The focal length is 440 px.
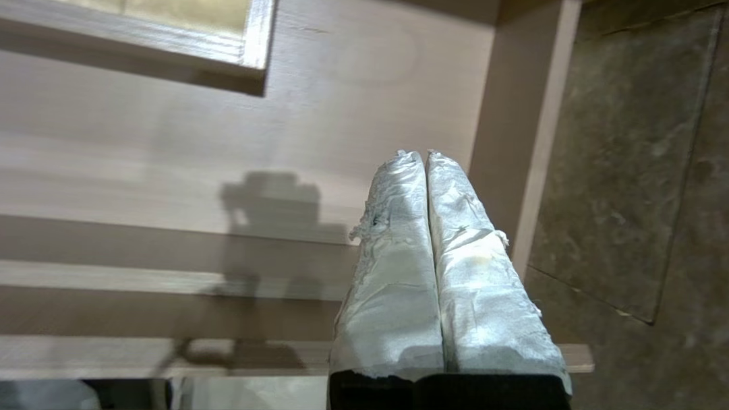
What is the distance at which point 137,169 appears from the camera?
42.5 centimetres

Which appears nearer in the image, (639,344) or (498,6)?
(639,344)

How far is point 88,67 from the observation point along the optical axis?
399 mm

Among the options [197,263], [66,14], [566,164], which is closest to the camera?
[66,14]

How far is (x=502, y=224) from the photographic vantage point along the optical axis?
443mm

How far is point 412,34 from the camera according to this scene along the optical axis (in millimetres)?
466

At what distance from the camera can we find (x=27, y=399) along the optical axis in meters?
0.45

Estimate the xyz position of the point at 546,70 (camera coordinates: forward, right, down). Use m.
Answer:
(0.392, 0.169, -0.125)

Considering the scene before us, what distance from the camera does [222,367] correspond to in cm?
28.3

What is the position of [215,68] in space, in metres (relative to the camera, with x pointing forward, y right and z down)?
(0.380, -0.128, -0.118)

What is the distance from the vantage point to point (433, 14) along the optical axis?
1.533 feet

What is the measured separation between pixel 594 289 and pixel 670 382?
115 millimetres

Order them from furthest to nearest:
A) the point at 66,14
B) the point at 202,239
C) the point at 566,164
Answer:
the point at 566,164 → the point at 202,239 → the point at 66,14

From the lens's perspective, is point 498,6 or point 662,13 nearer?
point 662,13

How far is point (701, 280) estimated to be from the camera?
35.3 centimetres

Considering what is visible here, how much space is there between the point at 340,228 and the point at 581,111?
31.8cm

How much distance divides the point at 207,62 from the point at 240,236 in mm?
185

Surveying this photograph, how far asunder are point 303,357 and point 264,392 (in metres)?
0.48

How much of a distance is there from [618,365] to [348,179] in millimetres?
334

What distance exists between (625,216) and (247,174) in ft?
1.28

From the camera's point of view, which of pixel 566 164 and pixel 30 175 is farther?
pixel 566 164

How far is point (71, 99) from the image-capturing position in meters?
0.40

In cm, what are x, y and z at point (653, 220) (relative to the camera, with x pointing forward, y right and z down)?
(40.3, 27.8, 1.5)
